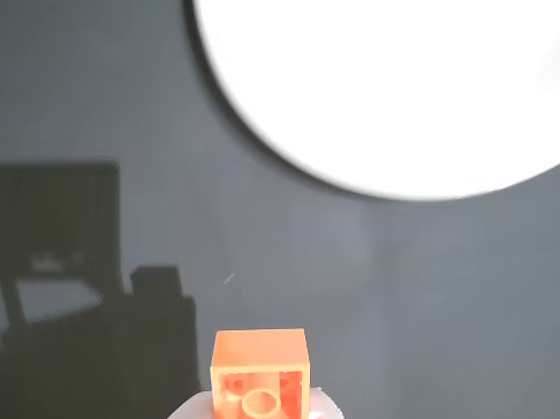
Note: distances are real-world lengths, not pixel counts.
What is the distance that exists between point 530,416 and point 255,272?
13.6 cm

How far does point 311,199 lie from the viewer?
0.626 ft

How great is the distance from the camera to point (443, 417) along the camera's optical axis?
175 millimetres

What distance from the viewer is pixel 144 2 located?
206mm

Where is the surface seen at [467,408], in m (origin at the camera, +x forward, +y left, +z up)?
(0.175, -0.083, -0.088)

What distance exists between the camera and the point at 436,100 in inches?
7.25

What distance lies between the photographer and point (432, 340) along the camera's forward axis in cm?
18.0

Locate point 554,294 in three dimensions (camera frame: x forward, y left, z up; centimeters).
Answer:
(18.1, -11.9, -3.7)

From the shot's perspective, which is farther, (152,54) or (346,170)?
(152,54)

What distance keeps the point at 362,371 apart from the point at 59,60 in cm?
21.2

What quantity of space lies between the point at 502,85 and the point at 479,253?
7.0 cm

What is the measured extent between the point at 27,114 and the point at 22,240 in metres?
0.064

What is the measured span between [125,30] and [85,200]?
8.6 cm

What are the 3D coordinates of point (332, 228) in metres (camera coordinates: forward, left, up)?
(0.189, -0.024, -0.009)

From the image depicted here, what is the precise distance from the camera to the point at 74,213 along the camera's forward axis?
0.636ft

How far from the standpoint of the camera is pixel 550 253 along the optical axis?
183 millimetres

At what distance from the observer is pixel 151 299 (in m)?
0.187

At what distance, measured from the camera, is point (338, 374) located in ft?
0.588

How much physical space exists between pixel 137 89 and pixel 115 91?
0.011m
